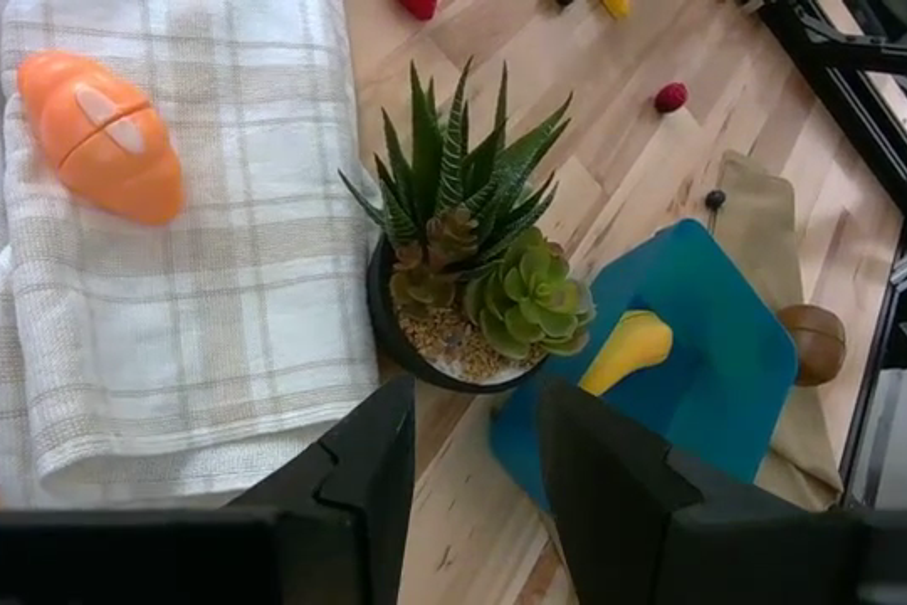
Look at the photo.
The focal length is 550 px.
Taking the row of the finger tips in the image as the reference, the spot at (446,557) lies below it.
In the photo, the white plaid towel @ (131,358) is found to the left of the gripper.
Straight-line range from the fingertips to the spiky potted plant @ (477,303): 14.0 cm.
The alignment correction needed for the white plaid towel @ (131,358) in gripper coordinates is 13.0 cm left and 3.7 cm down.
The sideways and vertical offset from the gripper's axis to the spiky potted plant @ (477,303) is 0.9 cm right and 2.7 cm down.
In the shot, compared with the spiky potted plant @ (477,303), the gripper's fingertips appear lower.
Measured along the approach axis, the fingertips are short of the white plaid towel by 9.7 cm.
